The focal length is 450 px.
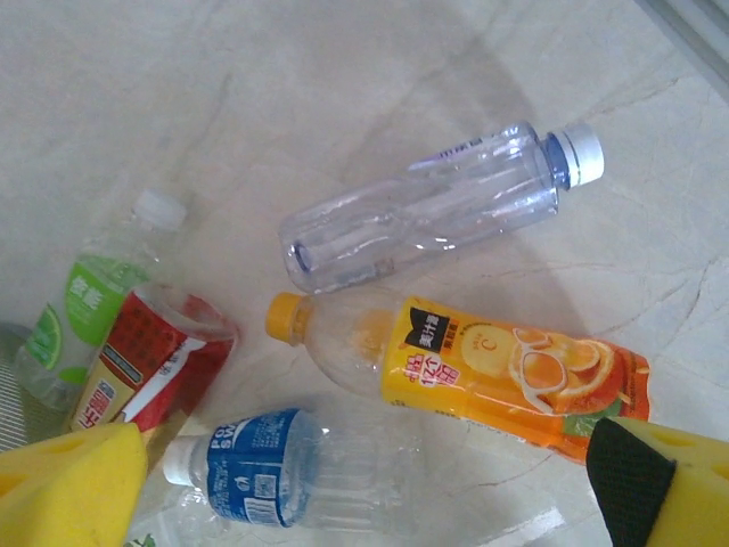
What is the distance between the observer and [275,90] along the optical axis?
0.33 m

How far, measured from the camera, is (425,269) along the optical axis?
290mm

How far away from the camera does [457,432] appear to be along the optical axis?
278 mm

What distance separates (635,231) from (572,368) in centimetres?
10.3

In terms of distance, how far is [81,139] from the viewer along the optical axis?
1.234 feet

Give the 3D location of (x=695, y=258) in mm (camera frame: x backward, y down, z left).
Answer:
(-250, -10, -190)

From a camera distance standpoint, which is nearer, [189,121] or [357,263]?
[357,263]

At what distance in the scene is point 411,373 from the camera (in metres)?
0.23

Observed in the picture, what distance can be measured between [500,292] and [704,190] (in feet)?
0.41

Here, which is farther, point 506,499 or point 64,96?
point 64,96

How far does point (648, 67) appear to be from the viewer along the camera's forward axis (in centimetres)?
26.4

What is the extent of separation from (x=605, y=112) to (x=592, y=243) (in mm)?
80

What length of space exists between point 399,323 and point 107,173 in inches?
11.20

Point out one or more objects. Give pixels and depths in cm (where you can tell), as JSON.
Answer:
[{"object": "unlabelled clear bottle", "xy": [422, 205]}, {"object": "orange juice bottle", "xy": [478, 365], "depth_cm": 22.2}]

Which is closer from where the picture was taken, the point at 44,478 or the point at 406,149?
the point at 44,478

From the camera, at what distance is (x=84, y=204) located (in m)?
0.37

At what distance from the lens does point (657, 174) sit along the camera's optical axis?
258mm

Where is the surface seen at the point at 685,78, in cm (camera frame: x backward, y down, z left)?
(-25.8, -11.5, -19.0)
